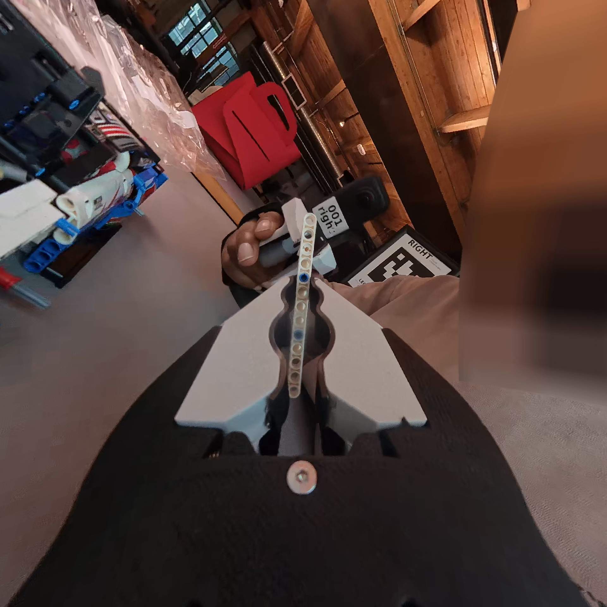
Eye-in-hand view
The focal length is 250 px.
Input: What is the distance between the camera and the spot at (x=365, y=572)? [centimetres] No need to be exact.
Output: 4 cm, roughly.
Input: Compute the norm of the vector from the spot at (x=71, y=201) to the spot at (x=443, y=95). [centimetres] No need to be exact.
Output: Around 467 cm.
Input: Of the spot at (x=443, y=95) and the spot at (x=71, y=201), which one is farther from the camera?
Output: My answer is the spot at (x=443, y=95).
Input: What's nearer the camera in this picture, the spot at (x=364, y=7) or the spot at (x=186, y=231)?
Output: The spot at (x=186, y=231), I think.
